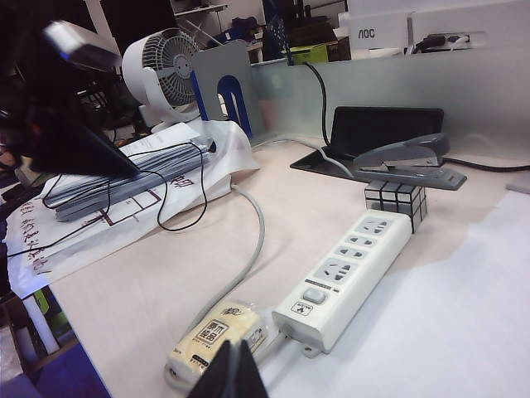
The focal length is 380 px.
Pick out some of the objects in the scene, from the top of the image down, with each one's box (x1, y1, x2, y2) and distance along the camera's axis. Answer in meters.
1. white fan: [122, 28, 199, 124], 0.990 m
2. white plastic bag: [6, 120, 258, 298], 0.742 m
3. gray stapler: [352, 133, 467, 191], 0.436 m
4. stack of paper: [46, 142, 210, 221], 0.686 m
5. black and white cube: [364, 181, 427, 233], 0.449 m
6. white power strip: [272, 210, 412, 357], 0.334 m

